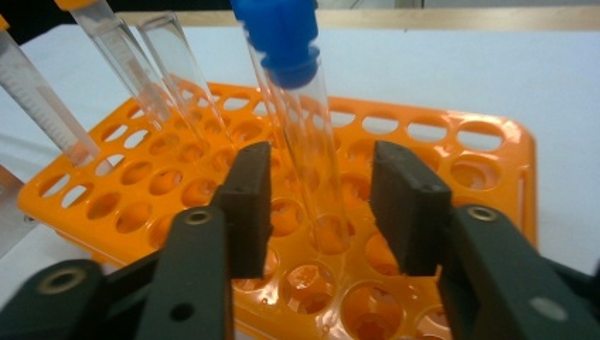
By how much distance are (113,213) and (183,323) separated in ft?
0.393

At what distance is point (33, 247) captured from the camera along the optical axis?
20.4 cm

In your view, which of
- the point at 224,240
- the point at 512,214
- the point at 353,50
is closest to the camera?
the point at 224,240

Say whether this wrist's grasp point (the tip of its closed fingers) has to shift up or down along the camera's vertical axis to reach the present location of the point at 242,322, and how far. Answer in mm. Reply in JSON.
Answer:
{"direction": "down", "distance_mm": 44}

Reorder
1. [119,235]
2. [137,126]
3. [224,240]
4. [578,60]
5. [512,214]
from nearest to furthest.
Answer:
1. [224,240]
2. [512,214]
3. [119,235]
4. [137,126]
5. [578,60]

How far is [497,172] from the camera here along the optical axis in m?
0.124

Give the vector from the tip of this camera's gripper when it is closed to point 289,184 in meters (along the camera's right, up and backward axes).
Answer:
(-0.013, 0.002, -0.026)

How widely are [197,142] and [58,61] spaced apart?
1.339 feet

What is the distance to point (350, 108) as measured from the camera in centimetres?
16.6

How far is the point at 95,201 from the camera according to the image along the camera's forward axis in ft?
0.505

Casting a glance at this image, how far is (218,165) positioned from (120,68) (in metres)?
0.060

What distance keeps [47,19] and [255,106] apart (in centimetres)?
77.8

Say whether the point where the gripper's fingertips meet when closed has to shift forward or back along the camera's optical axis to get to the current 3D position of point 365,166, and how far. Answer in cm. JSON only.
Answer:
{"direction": "forward", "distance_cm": 2.7}

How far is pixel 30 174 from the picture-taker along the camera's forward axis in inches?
10.26

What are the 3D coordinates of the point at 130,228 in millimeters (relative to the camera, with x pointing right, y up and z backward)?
(-78, -27, -141)

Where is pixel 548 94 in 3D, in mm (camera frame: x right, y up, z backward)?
(174, 54, -213)

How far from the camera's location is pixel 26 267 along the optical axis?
0.194 m

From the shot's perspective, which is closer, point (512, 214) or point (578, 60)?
point (512, 214)

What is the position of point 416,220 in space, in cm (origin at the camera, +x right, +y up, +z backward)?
(2.9, -1.2, -7.4)

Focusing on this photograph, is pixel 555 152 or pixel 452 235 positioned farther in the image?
pixel 555 152

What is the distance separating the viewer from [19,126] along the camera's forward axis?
1.052 ft

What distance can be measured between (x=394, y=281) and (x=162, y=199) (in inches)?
4.25

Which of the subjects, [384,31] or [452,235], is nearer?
[452,235]

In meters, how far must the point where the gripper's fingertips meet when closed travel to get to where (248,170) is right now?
0.036

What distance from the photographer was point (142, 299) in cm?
6.4

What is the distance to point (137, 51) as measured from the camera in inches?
5.06

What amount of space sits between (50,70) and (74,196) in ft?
1.093
